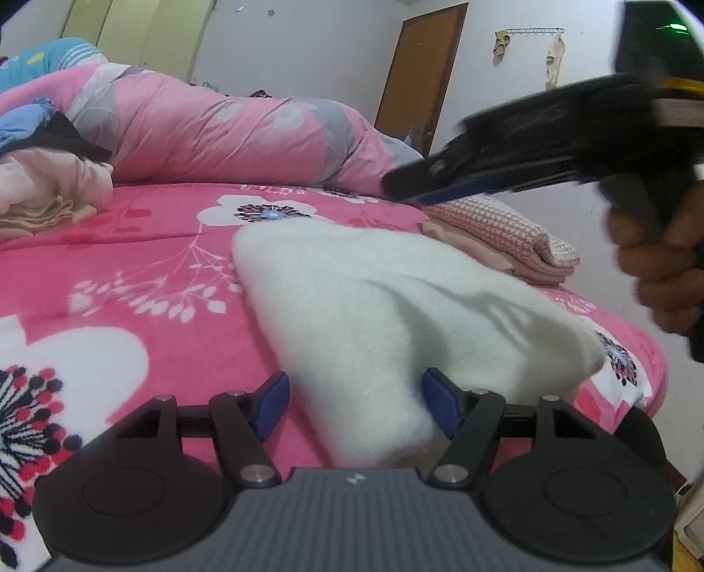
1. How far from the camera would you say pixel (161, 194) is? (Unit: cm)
Roughly 49.9 centimetres
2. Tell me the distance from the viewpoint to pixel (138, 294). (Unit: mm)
Roughly 221 millimetres
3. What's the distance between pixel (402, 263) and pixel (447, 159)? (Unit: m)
Roughly 0.120 metres
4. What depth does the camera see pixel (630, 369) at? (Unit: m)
Roughly 0.320 metres
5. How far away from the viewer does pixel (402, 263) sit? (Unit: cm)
Roughly 24.3 centimetres
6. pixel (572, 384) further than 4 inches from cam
Yep
